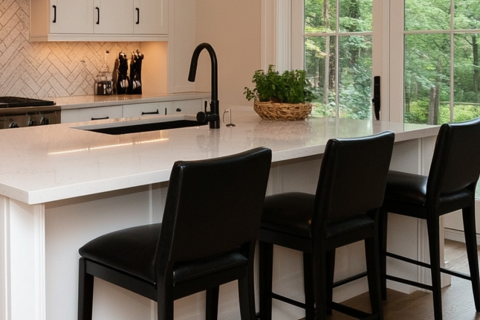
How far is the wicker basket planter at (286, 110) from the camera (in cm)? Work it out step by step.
Opposite edges: (254, 109), (311, 111)
Physical size ≈ 27.1 cm
Size in the image = √((311 - 254)² + (111 - 109)²) = 57 px
Focal length ≈ 690 px
Distance = focal length × physical size / size in the image = 690 × 27.1 / 57 = 328.1 cm
